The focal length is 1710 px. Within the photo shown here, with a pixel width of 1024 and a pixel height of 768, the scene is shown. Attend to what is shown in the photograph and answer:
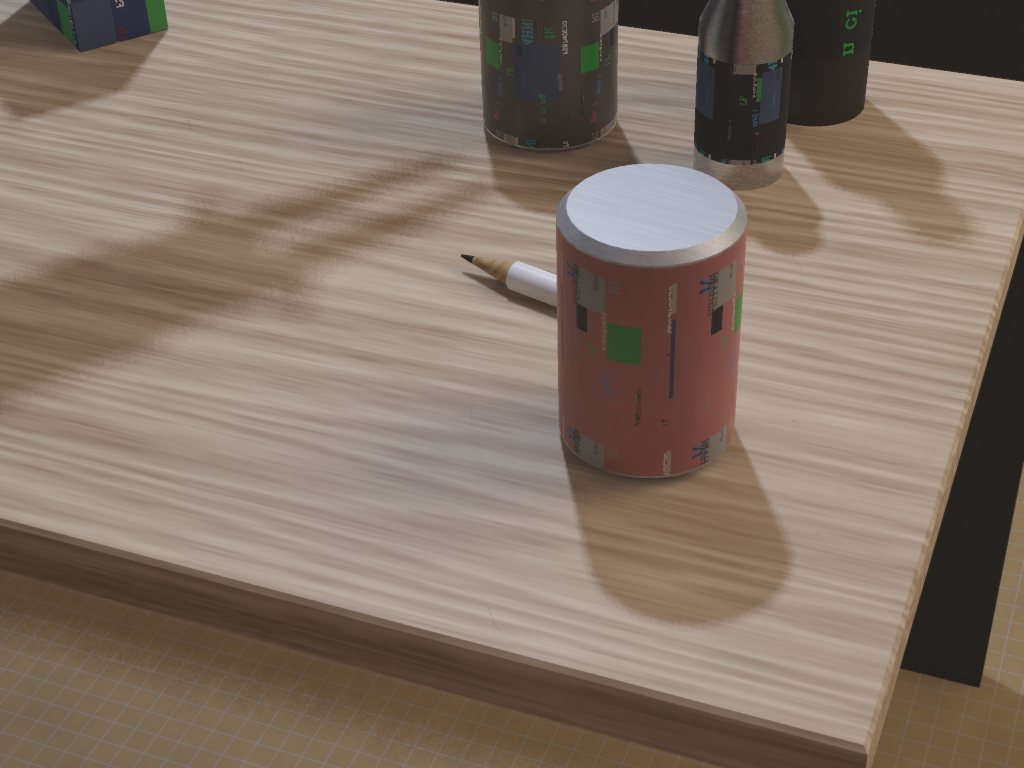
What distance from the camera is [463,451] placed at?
0.718 meters

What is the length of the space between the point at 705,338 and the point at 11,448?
0.981 ft

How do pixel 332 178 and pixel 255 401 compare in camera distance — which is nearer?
pixel 255 401

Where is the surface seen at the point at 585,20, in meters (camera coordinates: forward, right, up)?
(0.878, 0.038, 0.186)

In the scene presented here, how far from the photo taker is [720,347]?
2.195 ft

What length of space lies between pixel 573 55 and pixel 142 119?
0.836ft

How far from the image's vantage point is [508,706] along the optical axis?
638mm

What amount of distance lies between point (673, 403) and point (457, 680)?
0.137 metres

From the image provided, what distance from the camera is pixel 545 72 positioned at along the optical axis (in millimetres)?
890

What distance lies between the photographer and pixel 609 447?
69.0 centimetres

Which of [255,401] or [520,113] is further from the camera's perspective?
[520,113]

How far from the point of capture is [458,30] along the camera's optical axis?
1.050 metres

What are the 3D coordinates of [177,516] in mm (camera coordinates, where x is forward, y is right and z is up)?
(690, -135, -53)

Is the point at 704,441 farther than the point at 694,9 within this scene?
No

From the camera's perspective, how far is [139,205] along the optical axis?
890mm

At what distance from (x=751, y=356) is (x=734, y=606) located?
16.1 centimetres

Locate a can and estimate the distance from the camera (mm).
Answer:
[649,318], 648 mm

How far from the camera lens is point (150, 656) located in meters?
1.766
